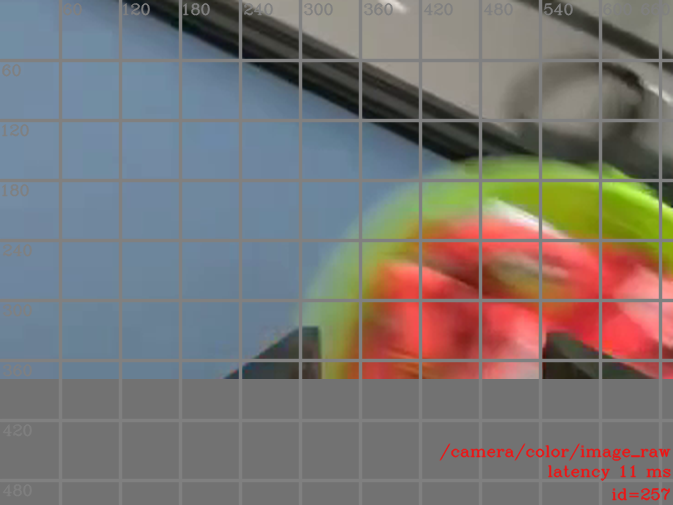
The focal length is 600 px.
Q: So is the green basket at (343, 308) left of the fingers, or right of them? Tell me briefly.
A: Left, no doubt.
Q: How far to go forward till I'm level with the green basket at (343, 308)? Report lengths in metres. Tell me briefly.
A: Roughly 0.049 m ahead of the tips.
